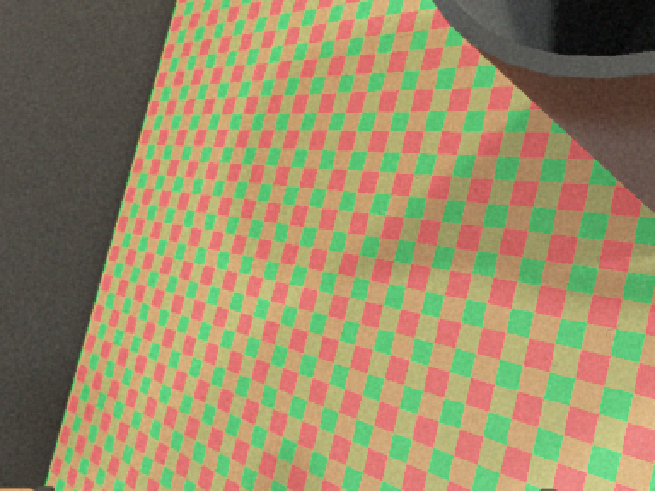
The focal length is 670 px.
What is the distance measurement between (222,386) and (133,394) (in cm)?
6.0

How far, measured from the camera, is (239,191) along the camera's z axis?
288mm

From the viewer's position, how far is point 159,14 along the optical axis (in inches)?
23.12

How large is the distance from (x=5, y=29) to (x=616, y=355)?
0.488m

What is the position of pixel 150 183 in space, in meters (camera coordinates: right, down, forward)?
(-0.087, -0.031, 0.335)

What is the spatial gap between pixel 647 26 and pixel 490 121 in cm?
5.2

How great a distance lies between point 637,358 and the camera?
0.168m

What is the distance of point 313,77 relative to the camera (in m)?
0.274

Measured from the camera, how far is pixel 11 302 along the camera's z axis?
525 mm

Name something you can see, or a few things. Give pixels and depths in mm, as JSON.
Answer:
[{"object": "mug", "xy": [650, 106], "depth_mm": 91}]

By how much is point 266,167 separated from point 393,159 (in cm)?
6.5

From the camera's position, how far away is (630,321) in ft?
0.560

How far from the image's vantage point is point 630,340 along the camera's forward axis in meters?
0.170

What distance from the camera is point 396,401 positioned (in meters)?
0.213

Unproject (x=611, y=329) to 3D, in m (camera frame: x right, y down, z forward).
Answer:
(0.075, 0.022, 0.173)
